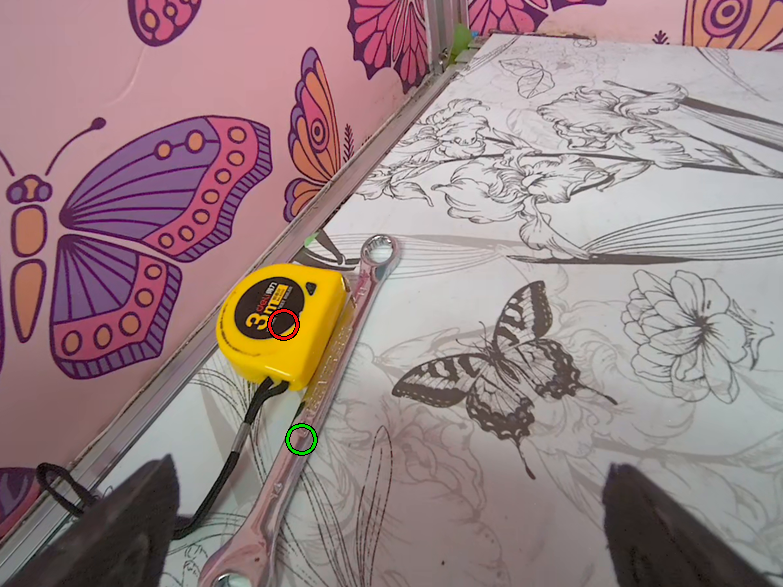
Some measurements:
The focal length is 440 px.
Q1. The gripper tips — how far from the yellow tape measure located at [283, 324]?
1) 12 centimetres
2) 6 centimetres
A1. 1)

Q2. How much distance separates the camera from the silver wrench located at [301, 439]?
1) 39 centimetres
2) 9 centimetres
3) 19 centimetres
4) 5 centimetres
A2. 3)

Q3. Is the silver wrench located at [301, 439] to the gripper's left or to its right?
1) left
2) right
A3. 1)

